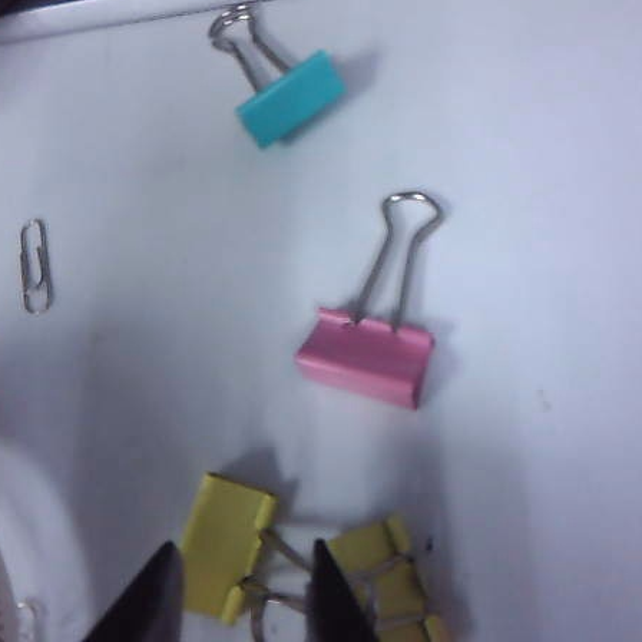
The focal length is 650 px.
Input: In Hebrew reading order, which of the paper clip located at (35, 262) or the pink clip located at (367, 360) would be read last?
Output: The paper clip.
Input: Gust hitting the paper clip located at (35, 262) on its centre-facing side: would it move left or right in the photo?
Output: Left.
